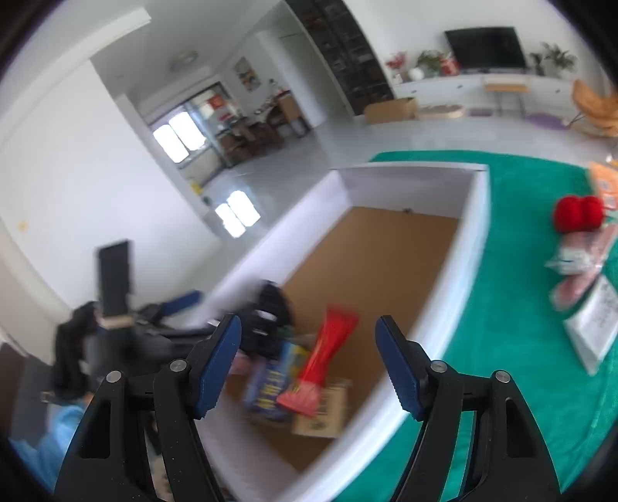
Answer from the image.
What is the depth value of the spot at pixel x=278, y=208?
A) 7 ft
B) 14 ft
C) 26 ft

A)

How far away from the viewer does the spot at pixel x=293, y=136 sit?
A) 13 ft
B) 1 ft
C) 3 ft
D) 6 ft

A)

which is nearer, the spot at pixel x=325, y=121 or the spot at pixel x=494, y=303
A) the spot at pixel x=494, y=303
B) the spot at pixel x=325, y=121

A)

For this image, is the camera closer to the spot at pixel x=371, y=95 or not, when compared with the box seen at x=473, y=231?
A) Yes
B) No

B)

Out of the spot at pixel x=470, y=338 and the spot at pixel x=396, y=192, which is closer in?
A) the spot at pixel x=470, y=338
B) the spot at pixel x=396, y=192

A)

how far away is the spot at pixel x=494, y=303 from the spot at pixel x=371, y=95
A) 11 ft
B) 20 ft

A)

